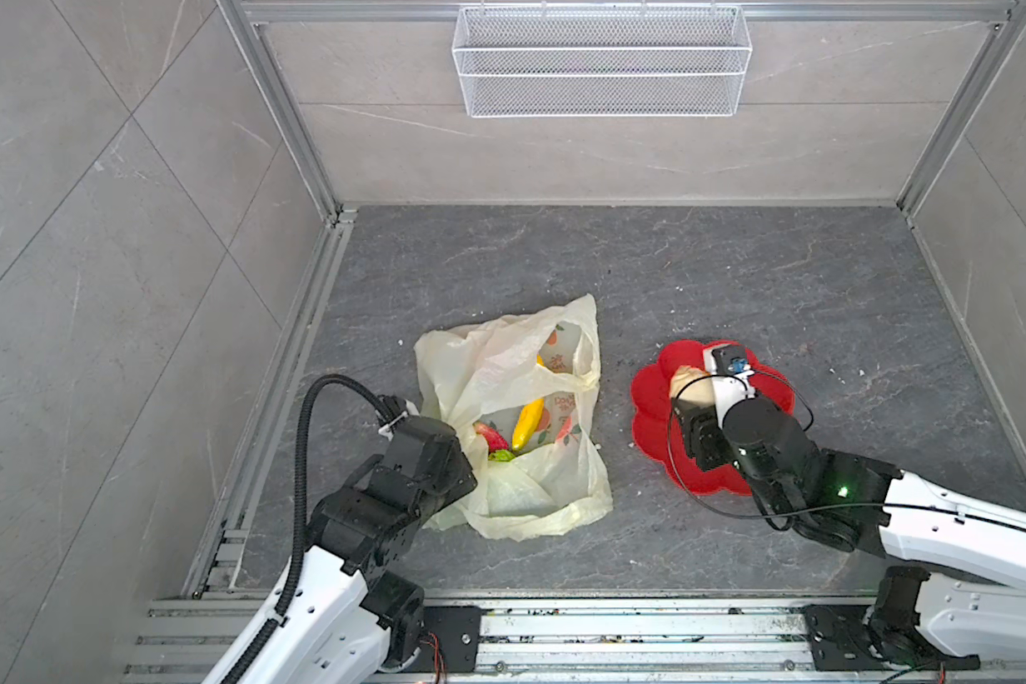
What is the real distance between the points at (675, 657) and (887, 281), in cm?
72.8
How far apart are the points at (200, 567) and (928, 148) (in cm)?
138.8
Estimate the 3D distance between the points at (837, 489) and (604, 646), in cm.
39.0
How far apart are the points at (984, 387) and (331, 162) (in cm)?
124.9
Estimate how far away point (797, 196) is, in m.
1.249
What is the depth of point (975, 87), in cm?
102.6
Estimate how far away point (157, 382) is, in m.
0.793
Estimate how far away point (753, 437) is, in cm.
57.7
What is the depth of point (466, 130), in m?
1.135
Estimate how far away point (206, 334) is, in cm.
87.4
